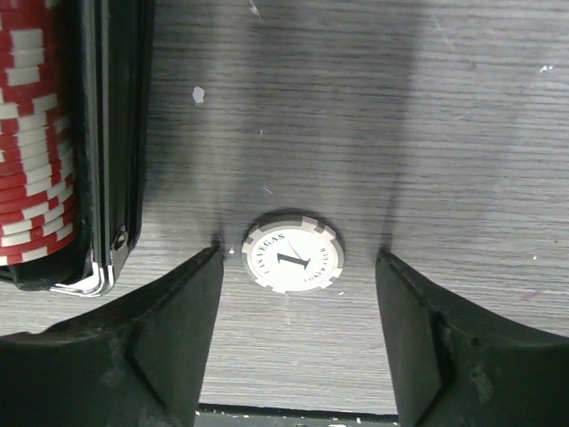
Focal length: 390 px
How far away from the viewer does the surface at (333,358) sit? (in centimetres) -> Approximately 19.3 cm.
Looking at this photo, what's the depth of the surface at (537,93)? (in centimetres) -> Around 10.5 cm.
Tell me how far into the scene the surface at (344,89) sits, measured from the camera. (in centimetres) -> It's about 10.9 cm away.
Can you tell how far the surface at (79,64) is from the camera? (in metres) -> Its depth is about 0.076 m.
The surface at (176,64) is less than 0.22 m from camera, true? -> yes
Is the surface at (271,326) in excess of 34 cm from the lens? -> no
